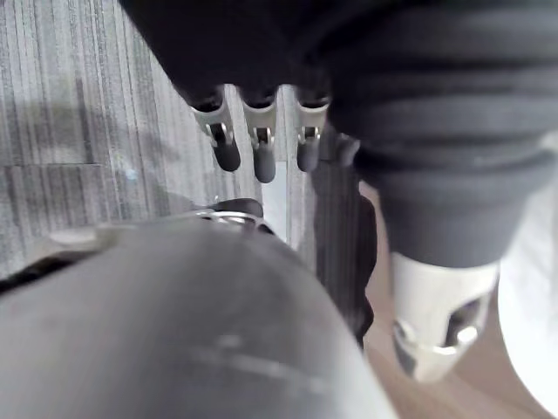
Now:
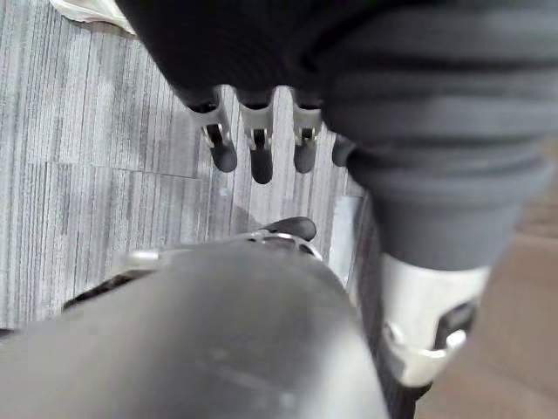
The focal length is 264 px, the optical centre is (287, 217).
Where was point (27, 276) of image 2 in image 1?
out of view
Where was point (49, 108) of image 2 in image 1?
out of view
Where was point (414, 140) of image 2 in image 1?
on the gripper
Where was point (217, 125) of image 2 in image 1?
on the gripper
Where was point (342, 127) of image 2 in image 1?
on the gripper
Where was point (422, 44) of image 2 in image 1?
on the gripper
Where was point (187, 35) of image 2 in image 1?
on the gripper
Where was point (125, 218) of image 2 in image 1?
[11, 225]
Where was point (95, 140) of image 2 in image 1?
out of view
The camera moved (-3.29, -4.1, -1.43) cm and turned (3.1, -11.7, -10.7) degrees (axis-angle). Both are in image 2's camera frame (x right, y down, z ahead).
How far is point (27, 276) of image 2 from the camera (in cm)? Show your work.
Same point in image 1: out of view, so can't triangulate
Depth: about 53.4 cm
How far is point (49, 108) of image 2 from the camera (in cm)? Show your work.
Same point in image 1: out of view, so can't triangulate
Depth: about 52.5 cm
